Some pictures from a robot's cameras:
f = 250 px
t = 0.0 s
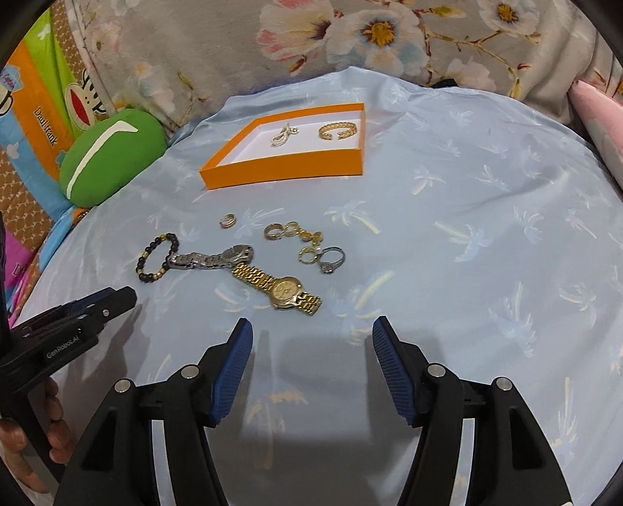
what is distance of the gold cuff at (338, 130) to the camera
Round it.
14 inches

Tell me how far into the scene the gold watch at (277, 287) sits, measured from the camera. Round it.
6 inches

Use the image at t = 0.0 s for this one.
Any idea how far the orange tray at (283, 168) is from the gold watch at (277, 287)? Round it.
6 inches

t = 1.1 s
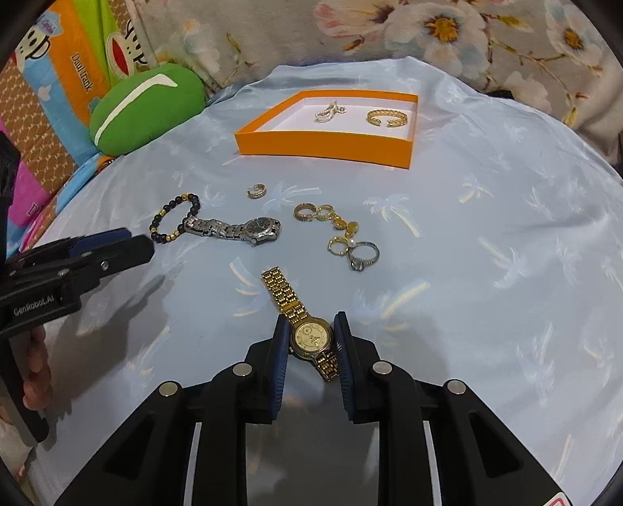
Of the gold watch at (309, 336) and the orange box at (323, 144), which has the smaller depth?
the gold watch

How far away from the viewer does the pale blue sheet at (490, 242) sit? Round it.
6 inches

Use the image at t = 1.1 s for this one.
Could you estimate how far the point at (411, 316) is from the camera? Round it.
5 inches

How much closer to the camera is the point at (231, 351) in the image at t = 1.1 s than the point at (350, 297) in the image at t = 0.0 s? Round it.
1 inch

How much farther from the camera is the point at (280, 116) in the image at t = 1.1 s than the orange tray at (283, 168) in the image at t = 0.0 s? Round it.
3 inches

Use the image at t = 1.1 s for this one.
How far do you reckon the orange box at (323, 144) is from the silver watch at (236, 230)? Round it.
5 inches

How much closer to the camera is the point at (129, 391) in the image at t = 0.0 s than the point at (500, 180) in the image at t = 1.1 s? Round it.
6 inches

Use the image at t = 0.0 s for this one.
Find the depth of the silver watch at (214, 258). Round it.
8 inches

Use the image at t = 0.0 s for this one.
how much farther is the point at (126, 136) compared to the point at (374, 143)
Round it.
7 inches

